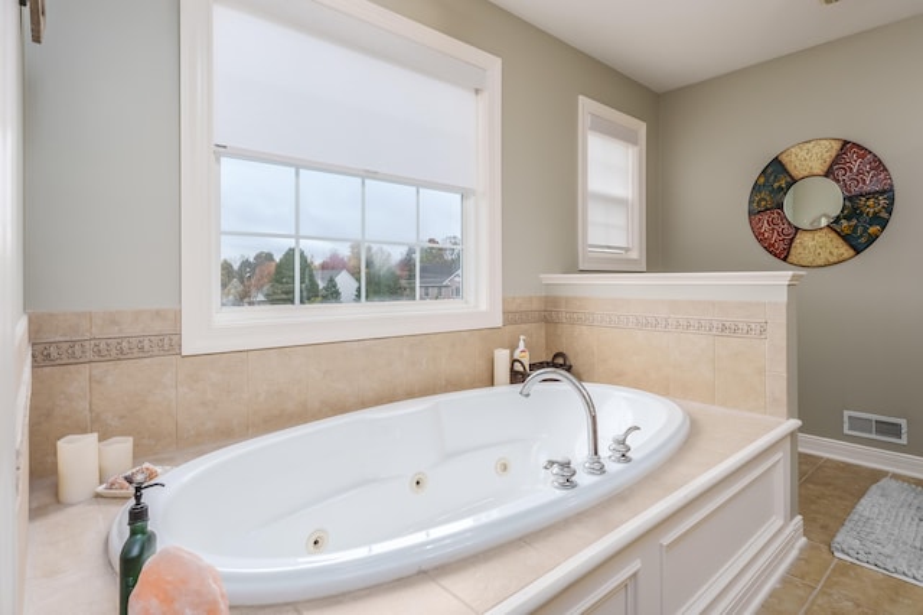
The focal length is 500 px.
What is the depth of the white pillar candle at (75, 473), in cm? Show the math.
Opposite edges: (76, 434), (78, 503)
True size ~ 18.1 cm
Apparent size = sqrt((78 - 76)**2 + (503 - 434)**2) = 69 px
Depth = focal length * true size / apparent size = 500 * 18.1 / 69 = 131.2 cm
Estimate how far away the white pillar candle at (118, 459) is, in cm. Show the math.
Opposite edges: (115, 436), (115, 477)
True size ~ 11.6 cm
Apparent size = 477 - 436 = 41 px
Depth = focal length * true size / apparent size = 500 * 11.6 / 41 = 141.5 cm
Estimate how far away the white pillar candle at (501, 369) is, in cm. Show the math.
Opposite edges: (501, 348), (501, 386)
True size ~ 19.8 cm
Apparent size = 386 - 348 = 38 px
Depth = focal length * true size / apparent size = 500 * 19.8 / 38 = 260.5 cm
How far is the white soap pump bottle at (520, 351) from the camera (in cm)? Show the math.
Opposite edges: (524, 335), (524, 368)
True size ~ 17.6 cm
Apparent size = 368 - 335 = 33 px
Depth = focal length * true size / apparent size = 500 * 17.6 / 33 = 266.7 cm
